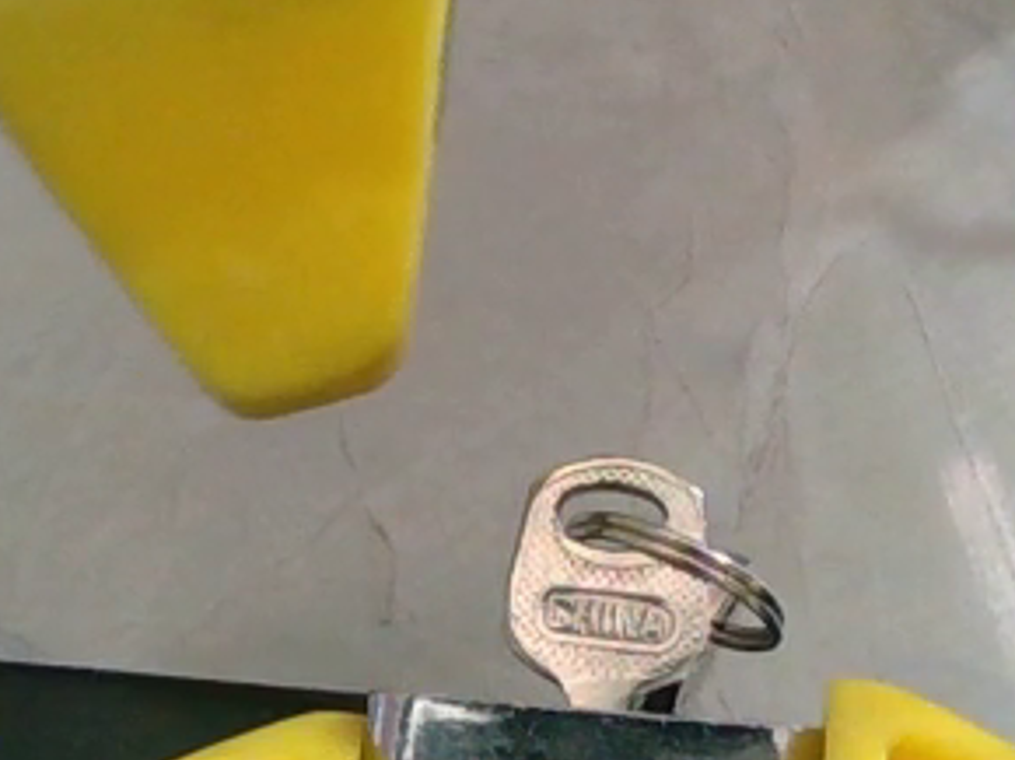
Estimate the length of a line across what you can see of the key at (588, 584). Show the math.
Physical size ≈ 1.6 cm
Endpoints: (512, 584), (719, 584)
Size in pixels = 719 - 512 = 207 px
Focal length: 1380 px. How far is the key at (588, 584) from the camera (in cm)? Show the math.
Distance from the camera = focal length * physical size / size in pixels = 1380 * 1.6 / 207 = 10.7 cm
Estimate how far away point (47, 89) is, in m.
0.09
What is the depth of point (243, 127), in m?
0.09
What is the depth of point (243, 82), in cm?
8.8
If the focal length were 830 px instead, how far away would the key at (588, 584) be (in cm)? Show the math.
Distance from the camera = focal length * physical size / size in pixels = 830 * 1.6 / 207 = 6.4 cm
